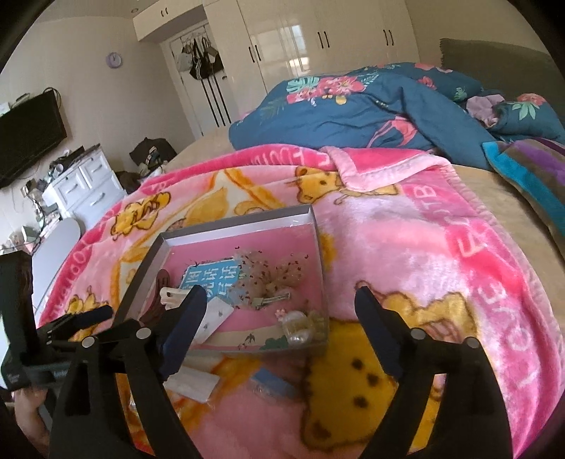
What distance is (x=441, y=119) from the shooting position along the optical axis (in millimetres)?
364

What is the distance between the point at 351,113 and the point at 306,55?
2.187 m

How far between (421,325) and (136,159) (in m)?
2.470

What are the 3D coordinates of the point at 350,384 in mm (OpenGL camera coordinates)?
(67, -146, -163)

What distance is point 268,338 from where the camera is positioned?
225 mm

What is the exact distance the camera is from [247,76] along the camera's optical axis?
6.681 feet

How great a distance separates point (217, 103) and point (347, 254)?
3339 mm

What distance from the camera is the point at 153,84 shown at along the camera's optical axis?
79.36 inches

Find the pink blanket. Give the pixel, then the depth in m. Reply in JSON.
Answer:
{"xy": [405, 247], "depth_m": 0.260}

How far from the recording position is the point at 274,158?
1.661 feet

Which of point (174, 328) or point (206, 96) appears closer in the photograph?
point (174, 328)

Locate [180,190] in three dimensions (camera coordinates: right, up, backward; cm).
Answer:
(-29.9, 12.4, -59.3)

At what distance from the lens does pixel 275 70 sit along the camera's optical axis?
197.6cm

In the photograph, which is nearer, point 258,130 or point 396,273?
point 396,273

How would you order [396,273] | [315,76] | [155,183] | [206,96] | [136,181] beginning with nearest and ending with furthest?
[396,273] → [315,76] → [155,183] → [136,181] → [206,96]

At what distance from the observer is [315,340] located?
0.178 meters

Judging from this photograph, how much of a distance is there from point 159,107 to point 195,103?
68.4 centimetres

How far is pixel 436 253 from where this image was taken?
9.32 inches
